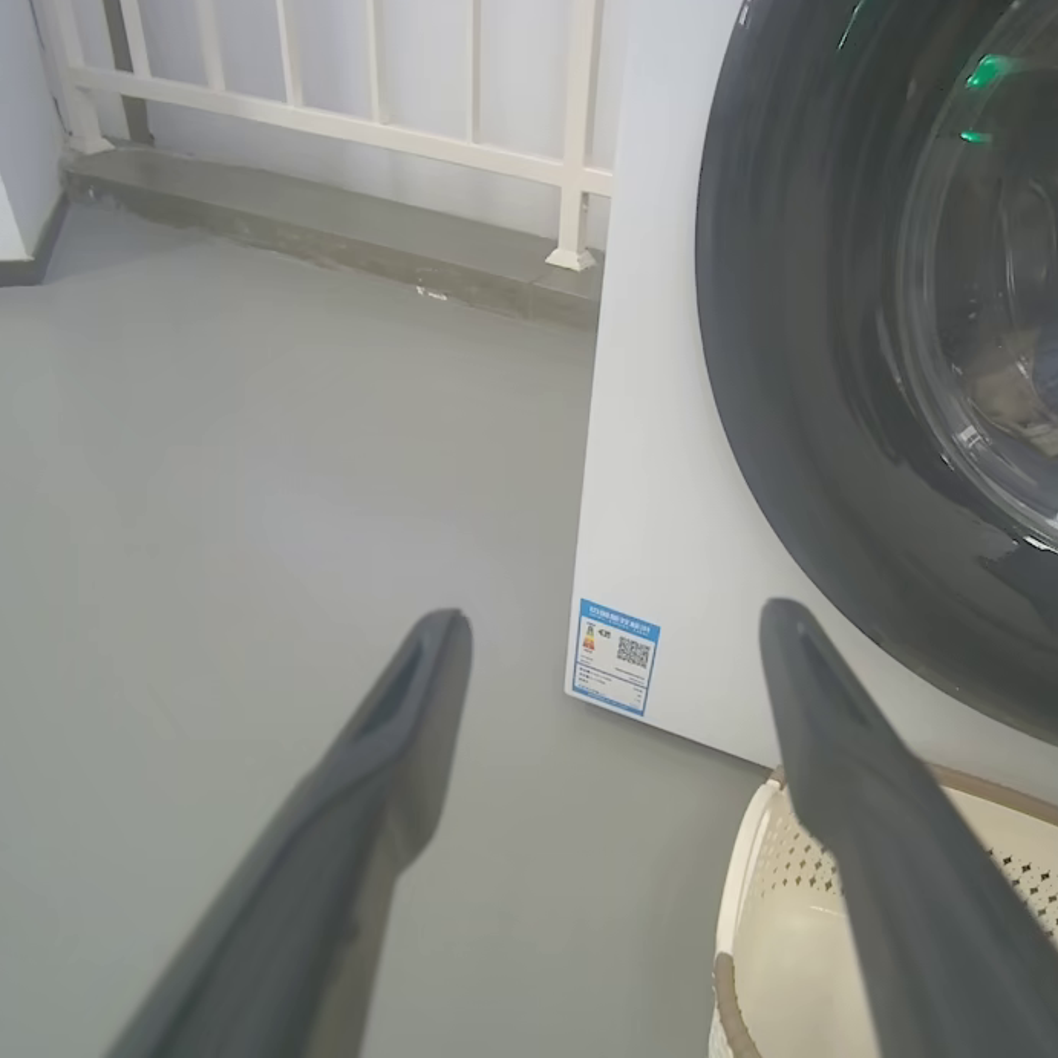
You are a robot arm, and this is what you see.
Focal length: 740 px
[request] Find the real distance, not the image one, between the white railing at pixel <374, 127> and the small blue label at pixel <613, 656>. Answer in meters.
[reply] 0.98 meters
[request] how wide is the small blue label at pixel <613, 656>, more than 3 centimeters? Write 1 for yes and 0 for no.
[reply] 1
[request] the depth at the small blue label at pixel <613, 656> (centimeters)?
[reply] 58 centimeters
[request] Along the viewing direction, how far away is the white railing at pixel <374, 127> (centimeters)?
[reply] 114 centimeters
